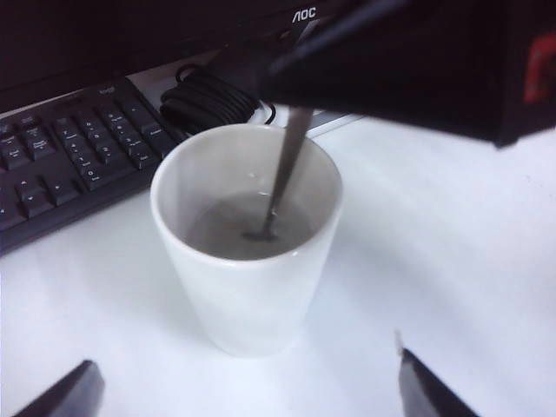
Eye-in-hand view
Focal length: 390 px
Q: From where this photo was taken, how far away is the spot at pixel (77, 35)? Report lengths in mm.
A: Its depth is about 255 millimetres.
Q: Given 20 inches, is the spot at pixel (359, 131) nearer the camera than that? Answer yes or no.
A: yes
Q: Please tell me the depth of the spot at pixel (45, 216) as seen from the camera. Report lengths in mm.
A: 283 millimetres.
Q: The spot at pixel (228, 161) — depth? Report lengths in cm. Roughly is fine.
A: 20 centimetres from the camera.
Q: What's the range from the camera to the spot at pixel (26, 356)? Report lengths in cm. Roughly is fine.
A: It's roughly 25 centimetres from the lens.
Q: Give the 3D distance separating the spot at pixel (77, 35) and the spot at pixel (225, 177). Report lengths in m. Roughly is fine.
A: That's roughly 0.15 metres.
